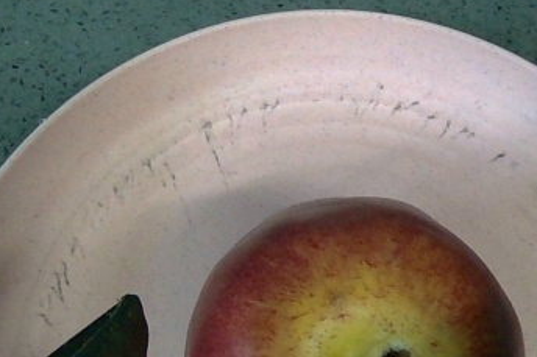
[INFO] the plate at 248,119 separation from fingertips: 0.13 metres
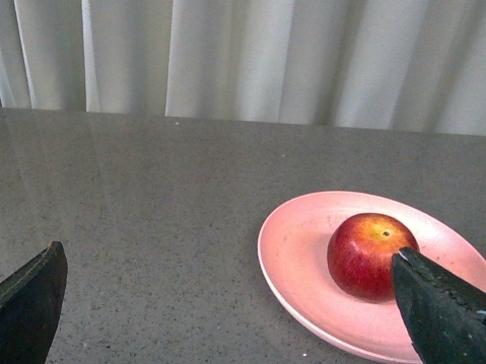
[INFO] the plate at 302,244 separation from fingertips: 0.37 metres
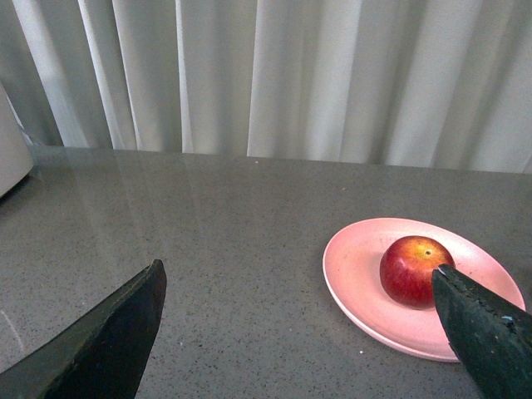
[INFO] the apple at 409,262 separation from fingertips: 0.30 metres
